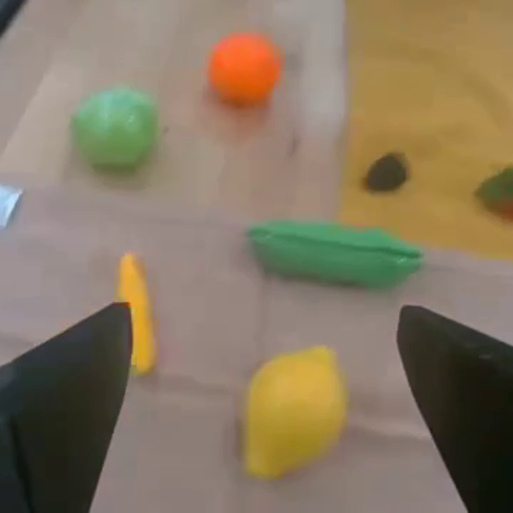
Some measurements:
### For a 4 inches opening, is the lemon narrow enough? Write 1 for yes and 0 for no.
1

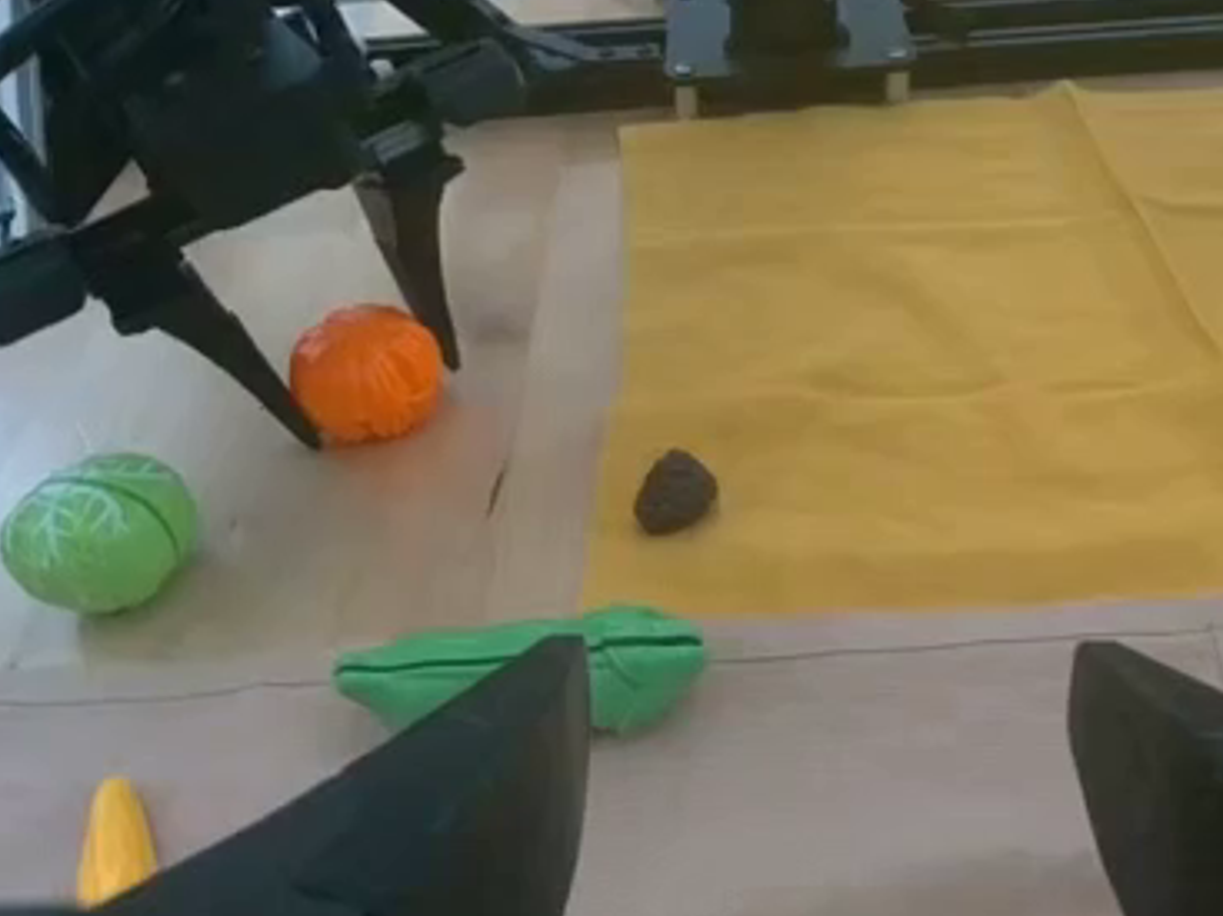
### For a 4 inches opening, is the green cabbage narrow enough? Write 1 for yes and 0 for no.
1

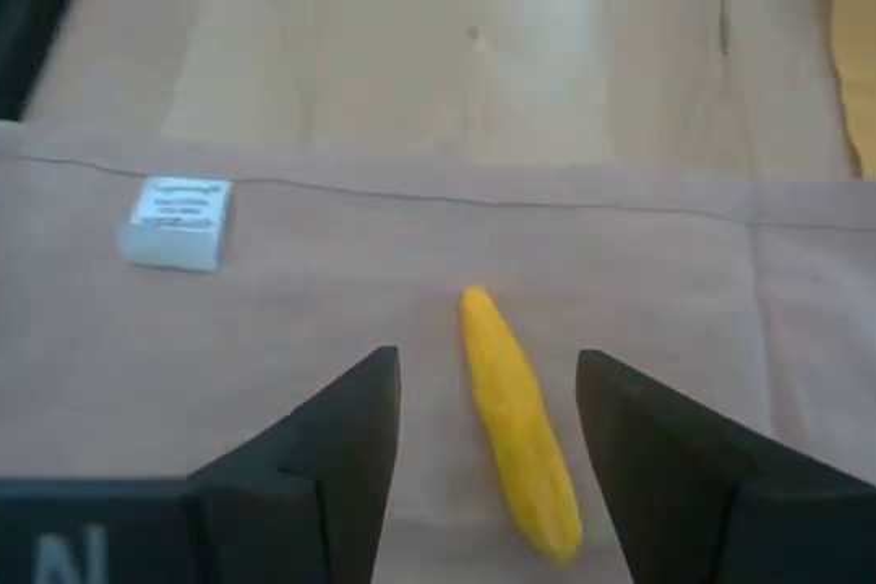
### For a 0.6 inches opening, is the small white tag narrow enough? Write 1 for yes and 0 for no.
0

